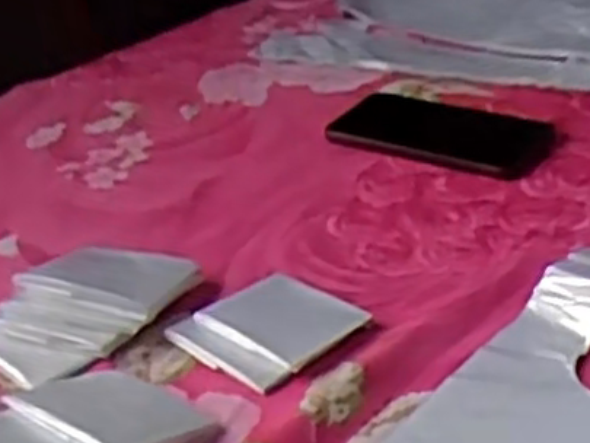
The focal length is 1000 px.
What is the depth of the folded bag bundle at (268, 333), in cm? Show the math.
Edges: (165, 336), (370, 316)
Actual size across the line of sight ~ 11.5 cm
Apparent size = sqrt((370 - 165)**2 + (336 - 316)**2) = 206 px
Distance from the camera = focal length * actual size / apparent size = 1000 * 11.5 / 206 = 55.8 cm
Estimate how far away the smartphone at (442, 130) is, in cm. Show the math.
Edges: (337, 117), (548, 156)
Actual size across the line of sight ~ 16.3 cm
Apparent size = sqrt((548 - 337)**2 + (156 - 117)**2) = 215 px
Distance from the camera = focal length * actual size / apparent size = 1000 * 16.3 / 215 = 75.8 cm
